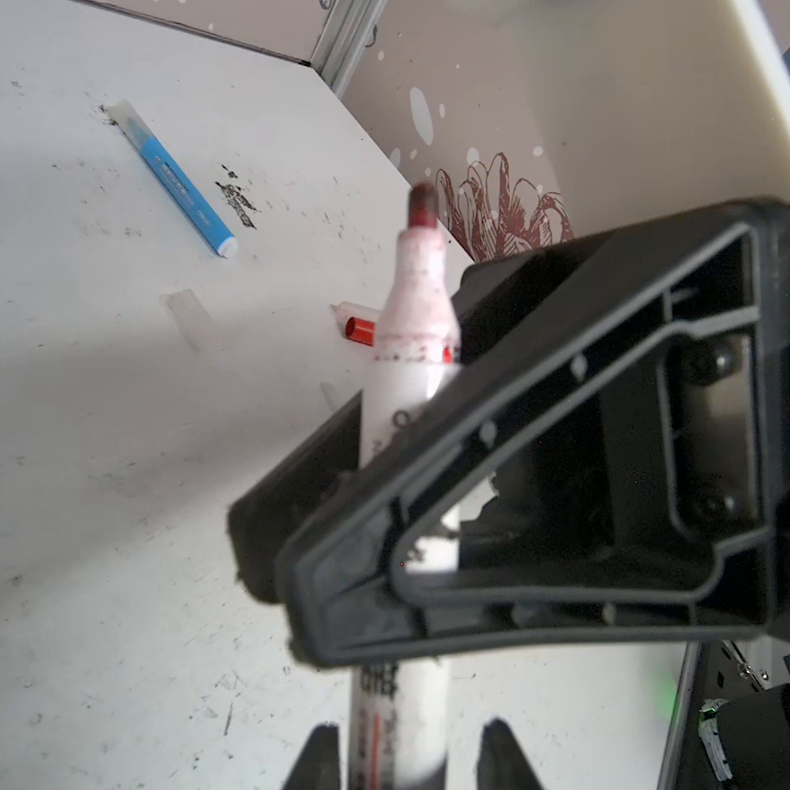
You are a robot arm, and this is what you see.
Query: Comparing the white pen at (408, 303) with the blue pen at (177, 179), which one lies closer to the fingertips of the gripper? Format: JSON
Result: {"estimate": "white pen"}
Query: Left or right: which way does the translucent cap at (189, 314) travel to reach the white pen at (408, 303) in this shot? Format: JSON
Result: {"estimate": "right"}
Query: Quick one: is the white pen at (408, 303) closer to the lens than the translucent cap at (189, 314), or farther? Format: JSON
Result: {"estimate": "closer"}
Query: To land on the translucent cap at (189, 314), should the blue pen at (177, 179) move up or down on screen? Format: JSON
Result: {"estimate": "down"}
